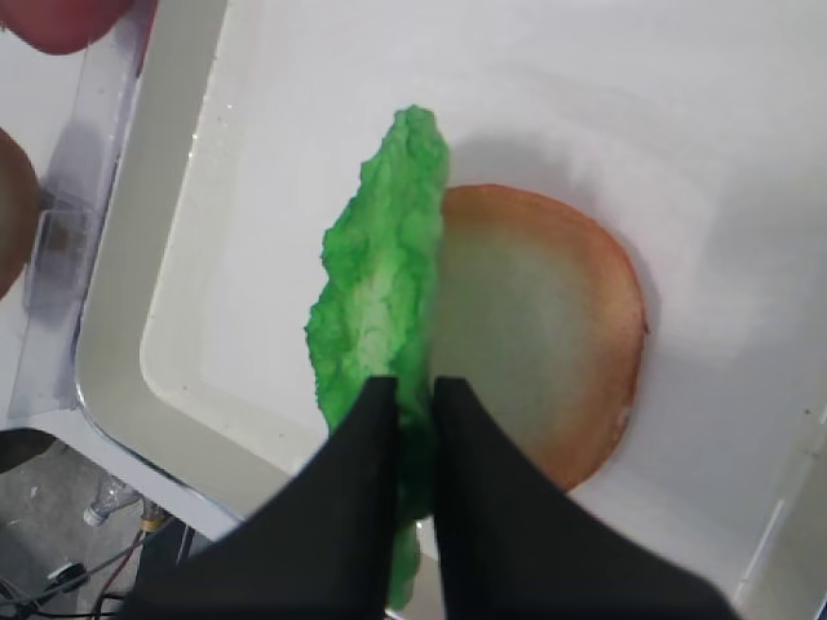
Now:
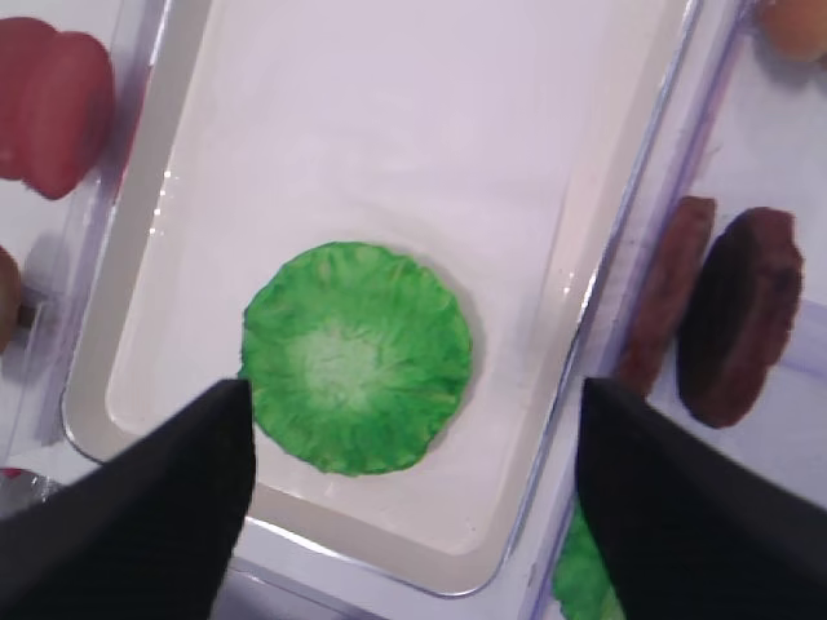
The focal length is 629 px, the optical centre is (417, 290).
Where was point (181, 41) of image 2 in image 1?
out of view
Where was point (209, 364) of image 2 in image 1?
[271, 320]
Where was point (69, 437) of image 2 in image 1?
[81, 403]
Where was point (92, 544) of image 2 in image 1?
on the gripper
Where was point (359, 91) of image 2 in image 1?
out of view
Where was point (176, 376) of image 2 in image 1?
[226, 332]
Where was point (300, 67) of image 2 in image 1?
out of view
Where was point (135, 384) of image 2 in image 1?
[174, 338]
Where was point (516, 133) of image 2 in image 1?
out of view
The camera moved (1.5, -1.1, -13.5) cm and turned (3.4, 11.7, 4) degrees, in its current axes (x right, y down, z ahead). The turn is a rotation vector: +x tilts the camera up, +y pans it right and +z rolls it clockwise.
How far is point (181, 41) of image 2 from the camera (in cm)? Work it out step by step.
Same point in image 1: out of view, so can't triangulate
Estimated depth ≈ 34.5 cm
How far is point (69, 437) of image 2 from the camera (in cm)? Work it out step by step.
Same point in image 1: (81, 403)
Lens distortion: small
Without the rotation = (81, 403) rotated by (-3.4, -11.7, -4) degrees = (-102, 494)
Parallax in x = -102 − 69 = -171 px
Pixels from centre = -102 − 417 = -519 px
Depth = (focal length × move right − pixels from centre × move ahead) / parallax = (629 × 1.5 − (-519) × (-13.5)) / (-171) = (943.5 − 7006.5) / (-171) = -6063 / (-171) = 35.5 cm
